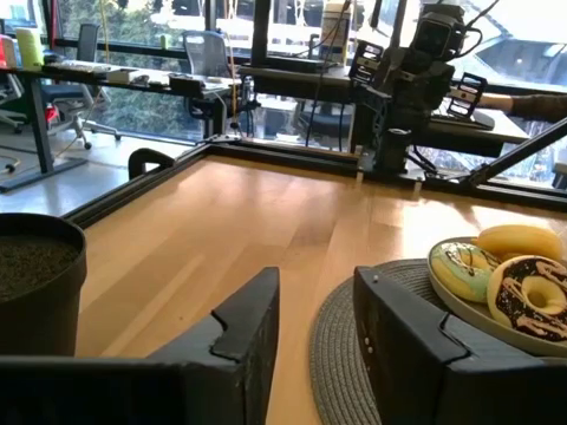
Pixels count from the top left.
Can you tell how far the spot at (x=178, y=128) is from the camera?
approximately 408.2 centimetres
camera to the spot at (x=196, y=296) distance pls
approximately 36.3 centimetres
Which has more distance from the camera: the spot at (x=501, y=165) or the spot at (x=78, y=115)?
the spot at (x=78, y=115)
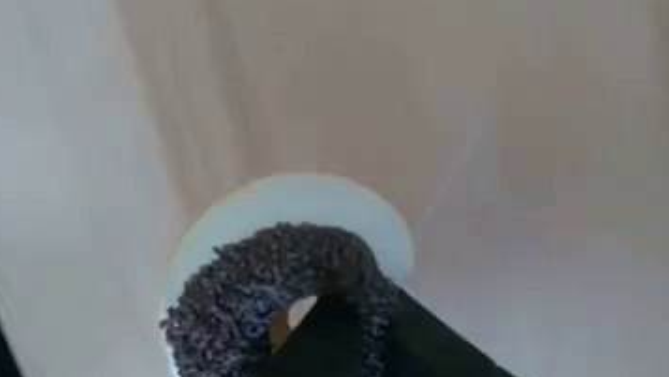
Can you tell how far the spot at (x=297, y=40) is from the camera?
approximately 12.0 centimetres
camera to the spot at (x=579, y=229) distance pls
approximately 11.7 centimetres
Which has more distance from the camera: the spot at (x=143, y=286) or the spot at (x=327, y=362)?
the spot at (x=143, y=286)
